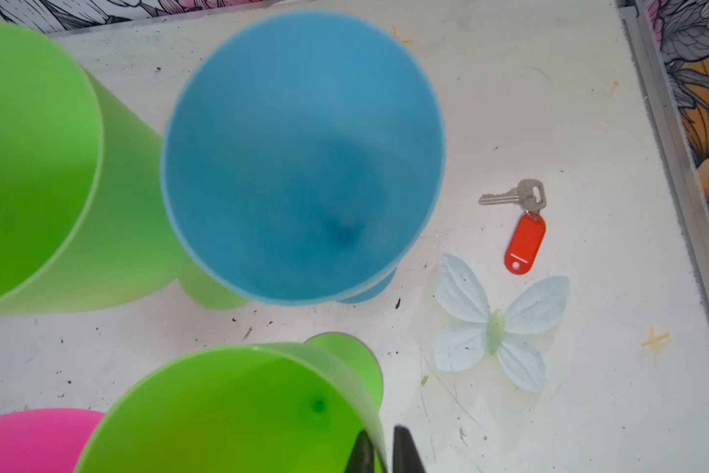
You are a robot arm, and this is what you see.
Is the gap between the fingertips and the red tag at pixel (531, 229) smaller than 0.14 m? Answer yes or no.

No.

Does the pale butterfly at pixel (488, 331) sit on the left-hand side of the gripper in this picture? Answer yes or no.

No.

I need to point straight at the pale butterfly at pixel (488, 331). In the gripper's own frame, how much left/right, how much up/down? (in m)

Right 0.079 m; down 0.074 m.

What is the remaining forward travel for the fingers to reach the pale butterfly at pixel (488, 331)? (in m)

0.139 m.

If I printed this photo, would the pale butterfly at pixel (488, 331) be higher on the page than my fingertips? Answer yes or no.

Yes.

